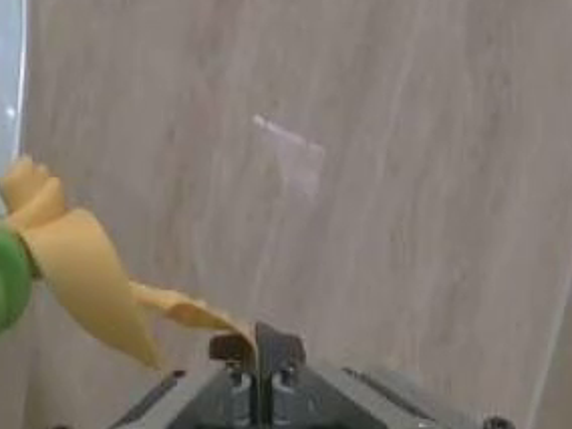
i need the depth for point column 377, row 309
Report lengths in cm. 55.4 centimetres
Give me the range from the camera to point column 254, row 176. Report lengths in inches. 21.8 inches
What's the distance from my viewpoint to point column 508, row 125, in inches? 21.9 inches
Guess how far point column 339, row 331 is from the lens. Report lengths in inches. 21.6 inches
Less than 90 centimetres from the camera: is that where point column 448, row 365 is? yep
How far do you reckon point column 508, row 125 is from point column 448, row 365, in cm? 15.6 centimetres
